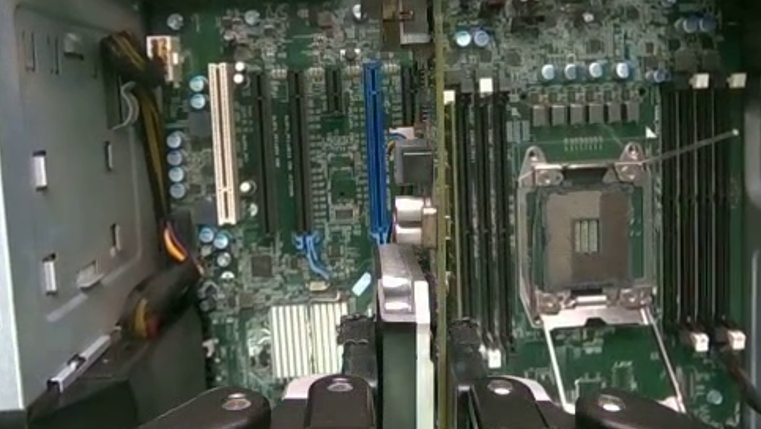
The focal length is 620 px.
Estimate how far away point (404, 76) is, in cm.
33.9
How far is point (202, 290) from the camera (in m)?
0.345
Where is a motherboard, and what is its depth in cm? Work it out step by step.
Pixel: (588, 96)
Endpoints: (189, 211), (740, 176)
Size in the image = √((740 − 189)² + (211 − 176)²) = 552 px
Actual size ≈ 30.9 cm
Distance = focal length × actual size ÷ size in the image = 620 × 30.9 ÷ 552 = 34.7 cm
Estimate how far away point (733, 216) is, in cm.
35.0
